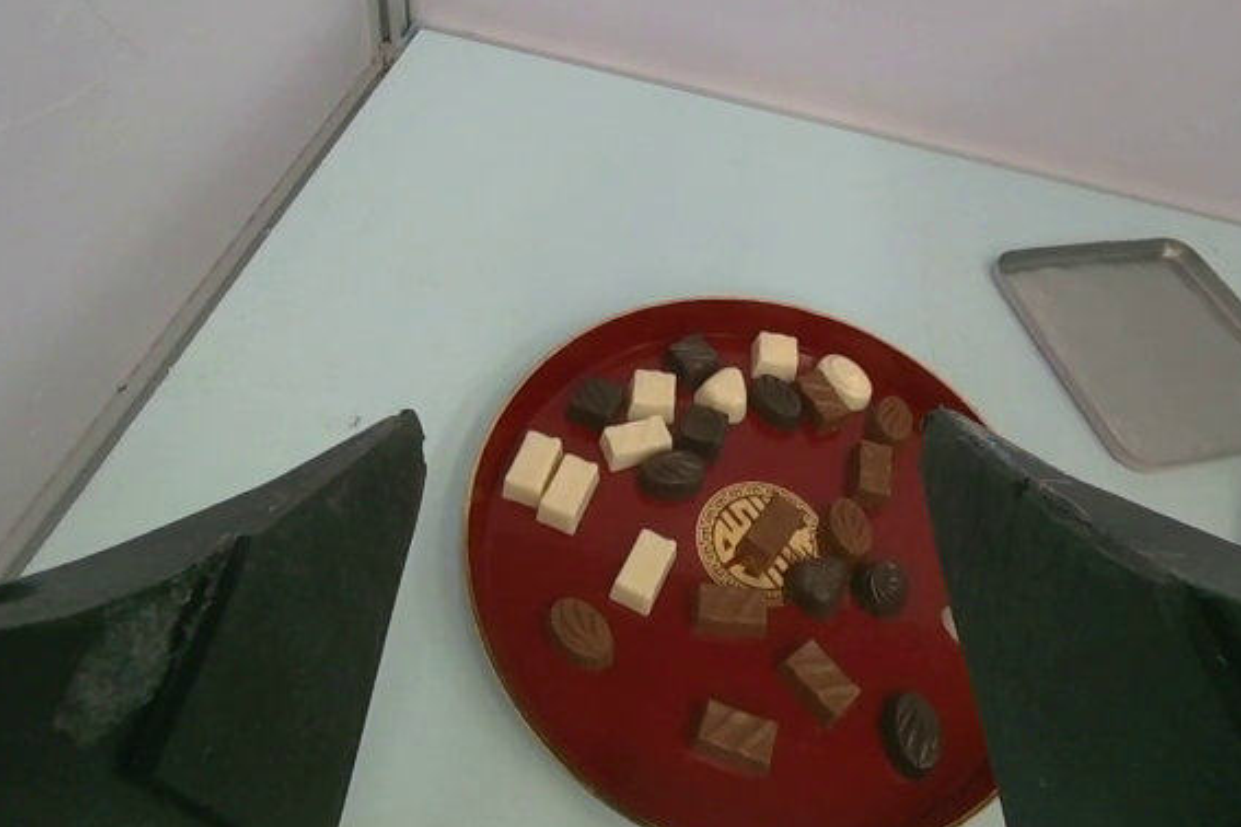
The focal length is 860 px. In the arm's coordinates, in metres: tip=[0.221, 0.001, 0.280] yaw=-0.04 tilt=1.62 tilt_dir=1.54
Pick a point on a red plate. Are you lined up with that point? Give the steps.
Red plate: at (620, 720)
Going straight down, the gripper lands at: (574, 818)
Offset right in the picture ~ 0.016 m
Offset up in the picture ~ 0.039 m
Picture right, in the arm's axes = (cos(yaw), sin(yaw)) = (cos(-0.04), sin(-0.04)) = (0.999, -0.040)
Picture up, in the arm's axes = (-sin(yaw), cos(yaw)) = (0.040, 0.999)
Move = offset right * picture right + offset up * picture up = 0.016 * (0.999, -0.040) + 0.039 * (0.040, 0.999) = (0.018, 0.038) m
New position = tip + move = (0.221, 0.001) + (0.018, 0.038) = (0.239, 0.039) m
Length of the move = sqrt(0.018**2 + 0.038**2) = 0.042 m
Lined up (within 0.02 m)? 0.042 >= 0.02, so no
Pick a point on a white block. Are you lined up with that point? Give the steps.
White block: at (640, 578)
Going straight down, the gripper lands at: (574, 818)
Offset right in the picture ~ 0.022 m
Offset up in the picture ~ 0.099 m
Picture right, in the arm's axes = (cos(yaw), sin(yaw)) = (cos(-0.04), sin(-0.04)) = (0.999, -0.040)
Picture up, in the arm's axes = (-sin(yaw), cos(yaw)) = (0.040, 0.999)
Move = offset right * picture right + offset up * picture up = 0.022 * (0.999, -0.040) + 0.099 * (0.040, 0.999) = (0.026, 0.098) m
New position = tip + move = (0.221, 0.001) + (0.026, 0.098) = (0.247, 0.099) m
Length of the move = sqrt(0.026**2 + 0.098**2) = 0.101 m
Lined up (within 0.02 m)? 0.101 >= 0.02, so no
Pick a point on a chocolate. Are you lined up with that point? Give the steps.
Chocolate: at (815, 677)
Going straight down, the gripper lands at: (574, 818)
Offset right in the picture ~ 0.103 m
Offset up in the picture ~ 0.057 m
Picture right, in the arm's axes = (cos(yaw), sin(yaw)) = (cos(-0.04), sin(-0.04)) = (0.999, -0.040)
Picture up, in the arm's axes = (-sin(yaw), cos(yaw)) = (0.040, 0.999)
Move = offset right * picture right + offset up * picture up = 0.103 * (0.999, -0.040) + 0.057 * (0.040, 0.999) = (0.105, 0.053) m
New position = tip + move = (0.221, 0.001) + (0.105, 0.053) = (0.326, 0.054) m
Length of the move = sqrt(0.105**2 + 0.053**2) = 0.118 m
Lined up (within 0.02 m)? 0.118 >= 0.02, so no
